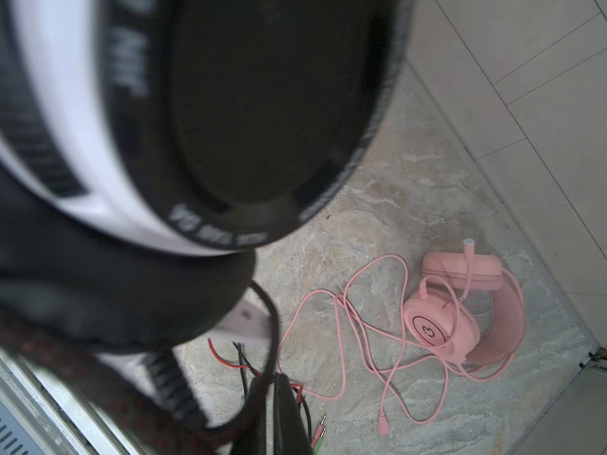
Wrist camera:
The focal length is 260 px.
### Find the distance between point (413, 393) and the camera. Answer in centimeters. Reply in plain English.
In this image, the depth of point (413, 393) is roughly 45.2 cm.

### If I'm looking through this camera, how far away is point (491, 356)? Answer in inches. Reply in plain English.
Seen from the camera, point (491, 356) lies at a depth of 17.9 in.

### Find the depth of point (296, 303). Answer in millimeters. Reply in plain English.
The distance from the camera to point (296, 303) is 412 mm.

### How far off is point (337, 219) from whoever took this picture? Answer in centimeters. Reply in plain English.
From the lens, point (337, 219) is about 44.7 cm away.

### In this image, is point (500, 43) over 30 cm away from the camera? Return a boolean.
true

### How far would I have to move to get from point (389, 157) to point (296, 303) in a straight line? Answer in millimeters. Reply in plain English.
Measured in 3D, the distance from point (389, 157) to point (296, 303) is 292 mm.

